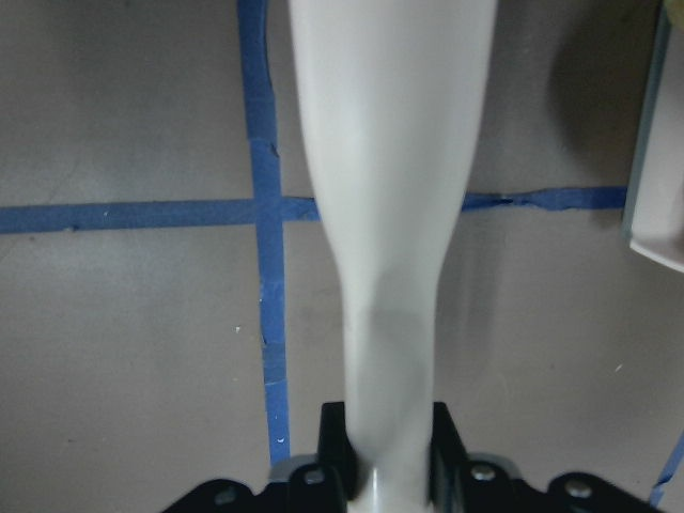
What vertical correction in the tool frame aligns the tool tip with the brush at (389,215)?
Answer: 7.2 cm up
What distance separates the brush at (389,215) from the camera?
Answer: About 12.3 cm
